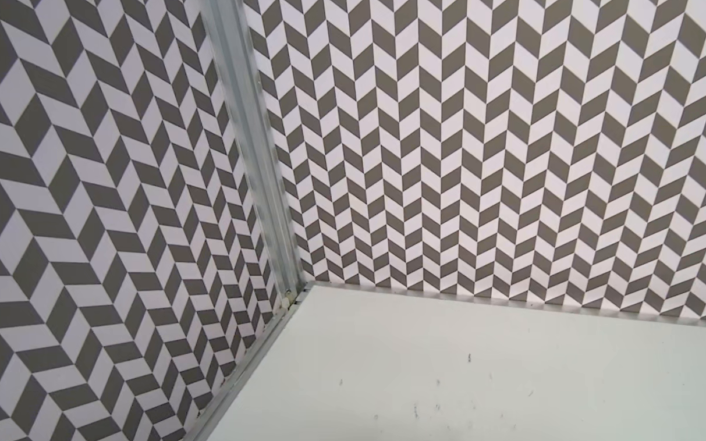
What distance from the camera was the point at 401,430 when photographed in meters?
0.358

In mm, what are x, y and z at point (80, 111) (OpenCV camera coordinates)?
(-206, -73, 360)

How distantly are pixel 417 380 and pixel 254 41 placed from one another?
406 millimetres

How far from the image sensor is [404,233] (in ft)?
1.786

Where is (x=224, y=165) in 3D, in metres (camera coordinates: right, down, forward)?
(-0.144, -0.054, 0.505)

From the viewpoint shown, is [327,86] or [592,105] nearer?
[592,105]

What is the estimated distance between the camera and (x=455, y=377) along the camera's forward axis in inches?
15.98

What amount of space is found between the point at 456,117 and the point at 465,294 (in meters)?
0.232

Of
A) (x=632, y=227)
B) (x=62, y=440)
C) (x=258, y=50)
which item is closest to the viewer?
(x=62, y=440)

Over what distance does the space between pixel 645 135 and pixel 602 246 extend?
12.9cm

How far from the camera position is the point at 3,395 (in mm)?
302

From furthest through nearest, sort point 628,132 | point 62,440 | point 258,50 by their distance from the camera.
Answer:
point 258,50 > point 628,132 > point 62,440

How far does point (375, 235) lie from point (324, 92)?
0.598 ft

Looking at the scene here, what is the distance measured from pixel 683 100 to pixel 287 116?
0.436 m

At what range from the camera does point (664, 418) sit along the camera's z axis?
32.1 centimetres

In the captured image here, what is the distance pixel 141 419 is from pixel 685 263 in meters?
0.627

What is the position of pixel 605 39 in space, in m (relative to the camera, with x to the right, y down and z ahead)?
(0.246, -0.163, 0.376)

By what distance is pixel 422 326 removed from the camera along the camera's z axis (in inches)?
19.21

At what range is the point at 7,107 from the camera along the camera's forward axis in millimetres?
317

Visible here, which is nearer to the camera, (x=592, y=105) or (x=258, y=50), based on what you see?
(x=592, y=105)

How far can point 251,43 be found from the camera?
506 mm

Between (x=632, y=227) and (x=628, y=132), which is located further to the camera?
(x=632, y=227)

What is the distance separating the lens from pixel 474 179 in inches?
18.76
